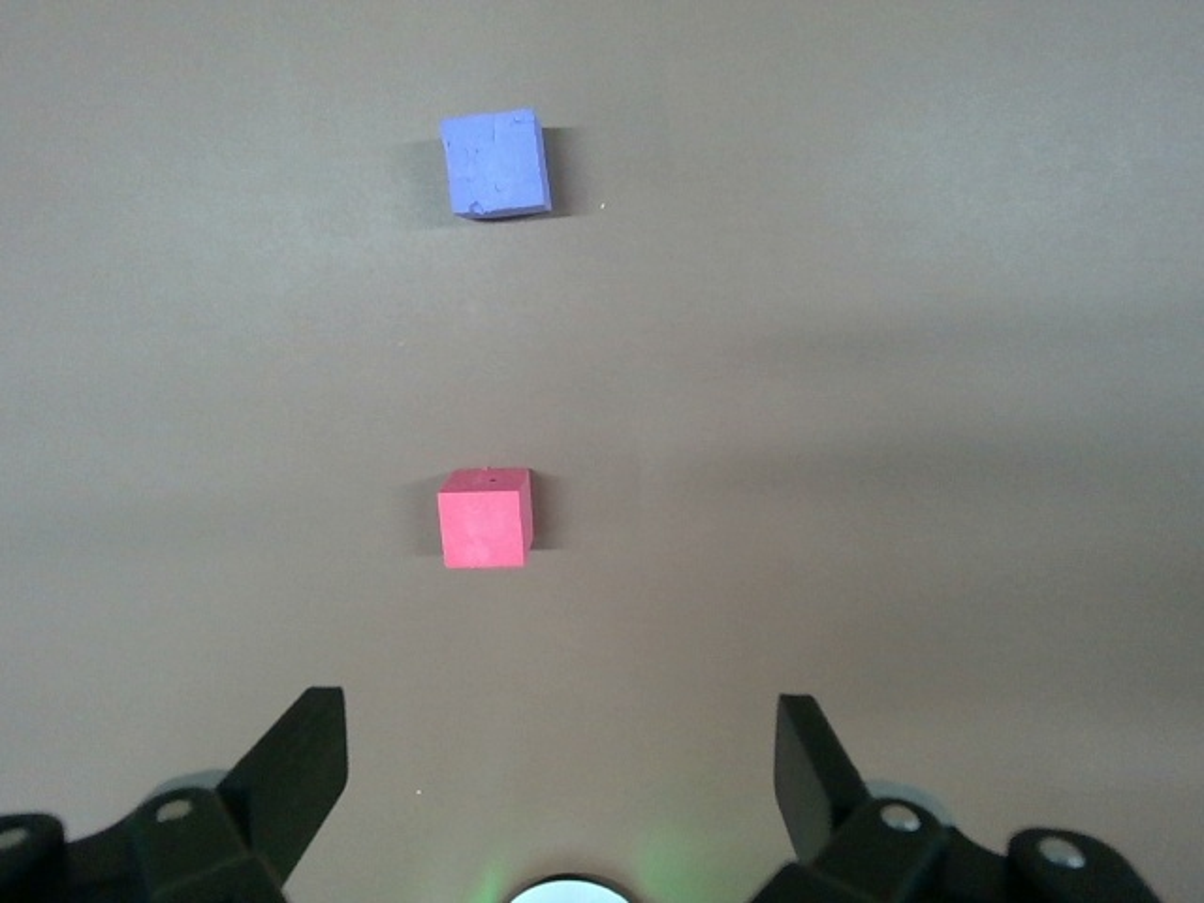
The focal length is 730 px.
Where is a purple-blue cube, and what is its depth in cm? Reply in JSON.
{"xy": [495, 166], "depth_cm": 47.0}
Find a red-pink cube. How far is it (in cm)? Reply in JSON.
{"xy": [486, 518], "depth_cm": 53.3}
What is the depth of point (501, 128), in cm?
46.3
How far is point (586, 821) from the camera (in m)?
0.669
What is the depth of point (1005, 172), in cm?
52.1
